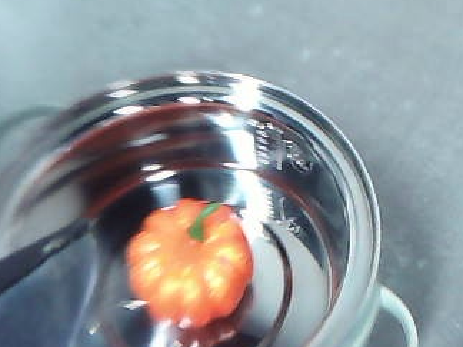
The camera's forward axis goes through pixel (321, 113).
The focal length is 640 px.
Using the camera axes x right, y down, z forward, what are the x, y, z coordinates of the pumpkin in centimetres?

(-8.2, 9.3, 39.9)

